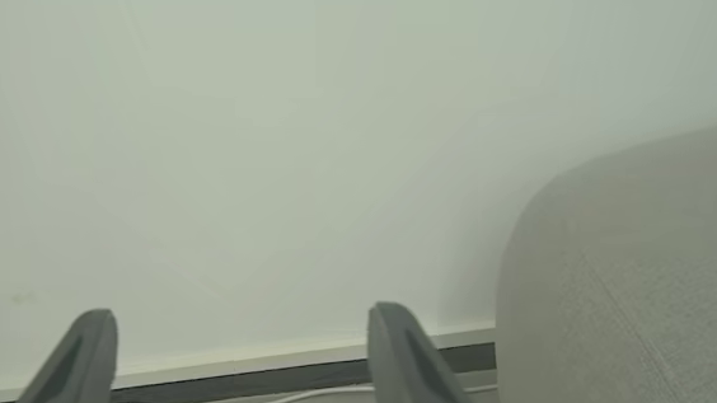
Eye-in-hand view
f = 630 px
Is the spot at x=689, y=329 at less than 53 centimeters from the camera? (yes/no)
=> Yes
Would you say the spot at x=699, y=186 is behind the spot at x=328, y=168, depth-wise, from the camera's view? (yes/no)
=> No
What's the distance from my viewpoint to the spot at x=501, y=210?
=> Approximately 71.5 centimeters.
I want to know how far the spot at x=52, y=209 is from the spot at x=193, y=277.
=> I'd say 18.5 centimeters.
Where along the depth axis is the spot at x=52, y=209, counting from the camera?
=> 68.2 centimeters.
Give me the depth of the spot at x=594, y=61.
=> The camera is 64.3 centimeters from the spot at x=594, y=61.
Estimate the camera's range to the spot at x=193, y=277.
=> I'd estimate 74.0 centimeters.
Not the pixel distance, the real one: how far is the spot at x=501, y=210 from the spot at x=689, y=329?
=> ~37.0 centimeters
